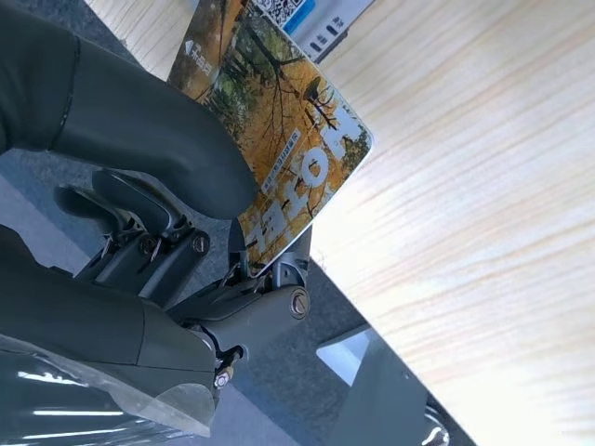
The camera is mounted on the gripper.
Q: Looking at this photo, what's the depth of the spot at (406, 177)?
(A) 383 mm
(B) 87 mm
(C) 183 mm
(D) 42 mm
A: C
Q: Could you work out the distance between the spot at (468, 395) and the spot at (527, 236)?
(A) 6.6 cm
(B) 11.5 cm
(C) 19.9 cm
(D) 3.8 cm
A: B
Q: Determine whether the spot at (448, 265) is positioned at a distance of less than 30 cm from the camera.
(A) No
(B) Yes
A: B
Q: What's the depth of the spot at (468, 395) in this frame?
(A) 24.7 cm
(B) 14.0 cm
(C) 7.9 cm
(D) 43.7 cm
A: A
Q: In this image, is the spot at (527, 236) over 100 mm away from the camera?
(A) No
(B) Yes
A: B
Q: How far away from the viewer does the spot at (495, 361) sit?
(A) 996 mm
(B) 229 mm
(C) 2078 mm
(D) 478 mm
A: B
